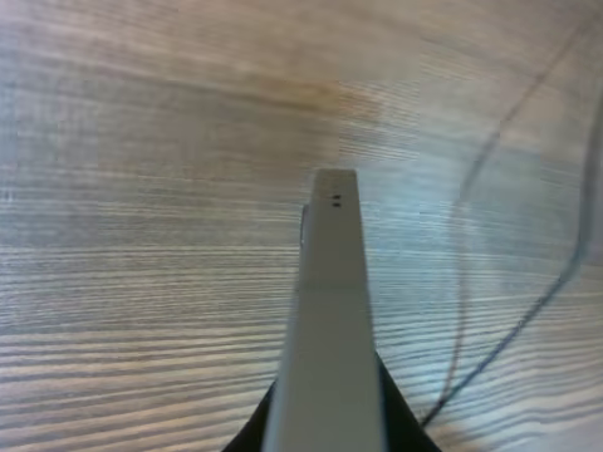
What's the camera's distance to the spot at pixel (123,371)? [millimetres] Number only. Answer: 213
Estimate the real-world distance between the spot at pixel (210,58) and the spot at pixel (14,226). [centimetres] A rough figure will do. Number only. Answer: 11
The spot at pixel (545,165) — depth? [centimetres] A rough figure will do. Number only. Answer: 31
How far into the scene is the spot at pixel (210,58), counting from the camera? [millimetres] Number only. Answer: 203
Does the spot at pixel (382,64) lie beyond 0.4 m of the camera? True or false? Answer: false
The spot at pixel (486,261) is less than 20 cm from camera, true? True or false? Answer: false
